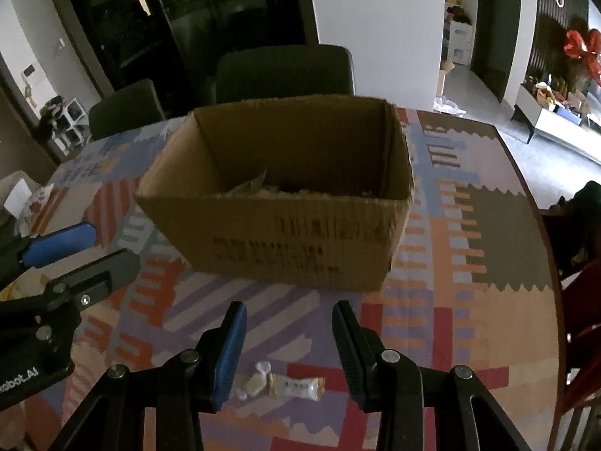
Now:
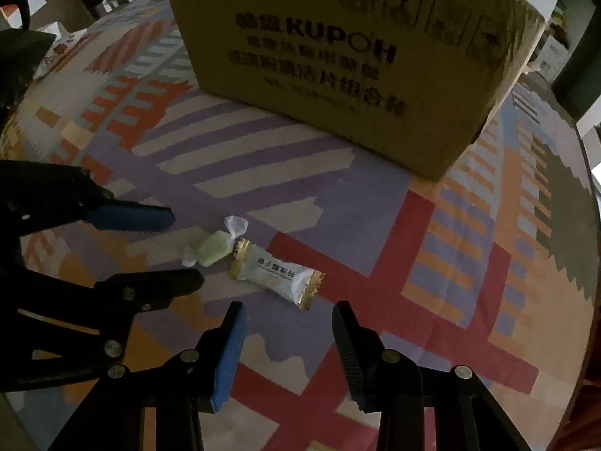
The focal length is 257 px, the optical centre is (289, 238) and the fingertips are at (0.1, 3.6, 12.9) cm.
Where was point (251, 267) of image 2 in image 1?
[281, 389]
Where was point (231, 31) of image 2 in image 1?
[212, 245]
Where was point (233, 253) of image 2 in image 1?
[268, 384]
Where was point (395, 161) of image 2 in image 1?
[347, 288]
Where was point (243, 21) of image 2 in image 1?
[218, 241]
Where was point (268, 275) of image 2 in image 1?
[293, 390]
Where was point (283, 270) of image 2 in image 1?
[301, 385]
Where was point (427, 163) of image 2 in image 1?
[367, 284]
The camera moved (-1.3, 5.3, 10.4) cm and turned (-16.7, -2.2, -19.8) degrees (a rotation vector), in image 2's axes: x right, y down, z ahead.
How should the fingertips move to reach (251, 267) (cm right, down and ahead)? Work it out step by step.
Same point in image 1: (281, 389)
Lens distortion: too large to triangulate
Estimated depth ≈ 15.7 cm
Right of the camera = (x - centre x) · depth / focal length = (251 - 289) · 15.7 / 257 = -2.3 cm
Down from the camera = (y - centre y) · depth / focal length = (267 - 238) · 15.7 / 257 = 1.8 cm
From the fingertips = (right, down, depth) - fingertips = (-2.3, 1.8, 15.7) - (0.1, 3.6, 12.9) = (-2.4, -1.8, 2.8) cm
Between the fingers? no
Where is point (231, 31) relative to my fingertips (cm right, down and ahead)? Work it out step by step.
Same point in image 1: (212, 245)
Lens distortion: too large to triangulate
Estimated depth ≈ 12.7 cm
Right of the camera ≈ -3.9 cm
Down from the camera ≈ -13.9 cm
From the fingertips = (right, down, depth) - fingertips = (-3.9, -13.9, 12.7) - (0.1, 3.6, 12.9) = (-4.0, -17.5, -0.2) cm
Between the fingers? no
